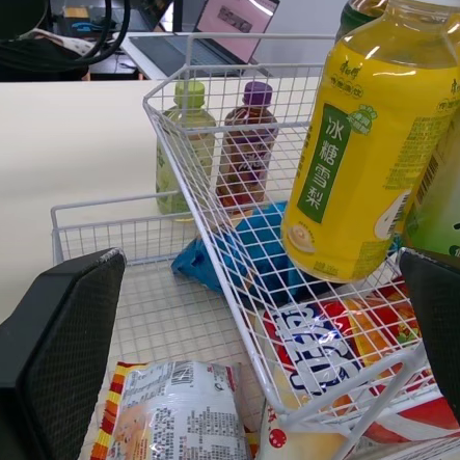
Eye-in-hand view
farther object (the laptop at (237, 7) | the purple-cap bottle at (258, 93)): the laptop
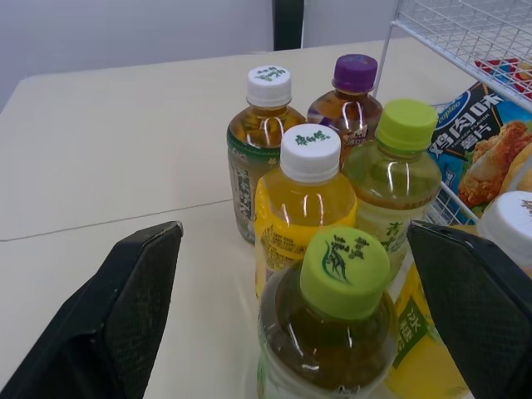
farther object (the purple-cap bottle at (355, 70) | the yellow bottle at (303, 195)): the purple-cap bottle
